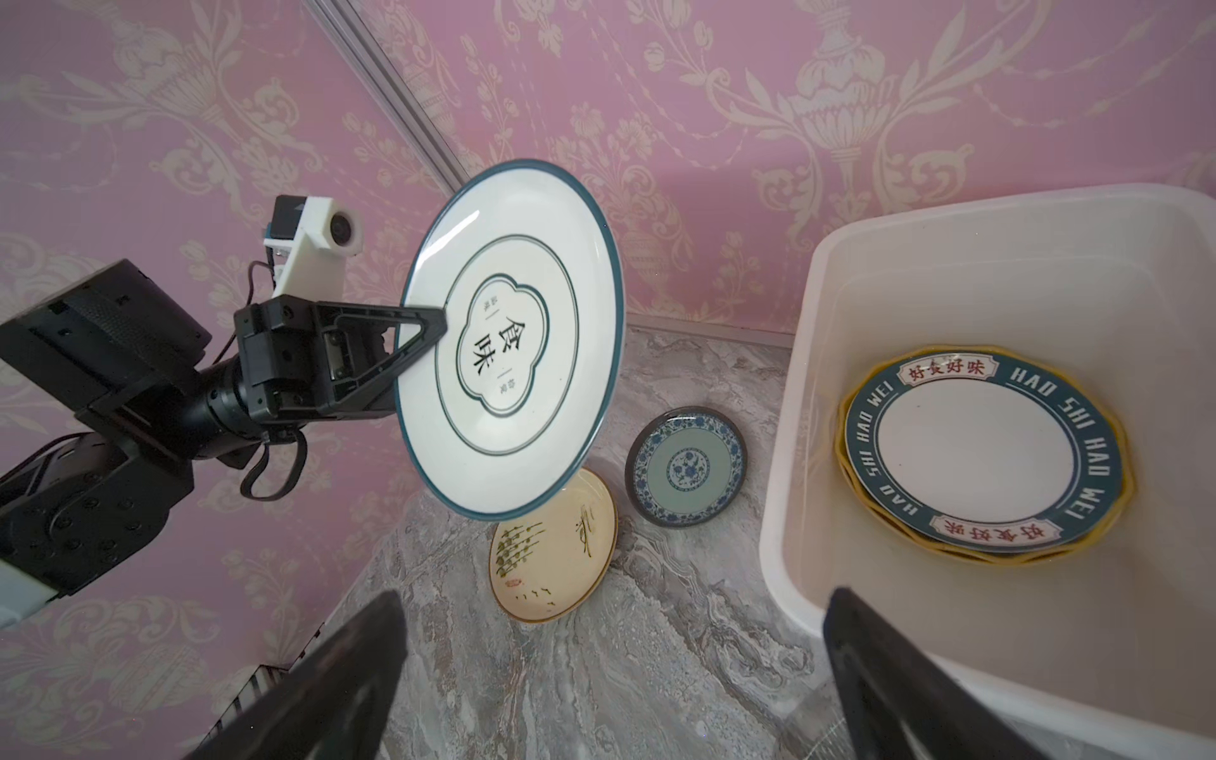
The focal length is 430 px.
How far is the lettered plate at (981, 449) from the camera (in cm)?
37.6
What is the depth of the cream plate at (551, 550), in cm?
49.4
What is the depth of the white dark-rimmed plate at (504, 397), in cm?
20.8
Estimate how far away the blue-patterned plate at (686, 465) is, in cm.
51.3
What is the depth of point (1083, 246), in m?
0.321
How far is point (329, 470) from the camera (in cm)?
67.7
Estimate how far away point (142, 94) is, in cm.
47.3
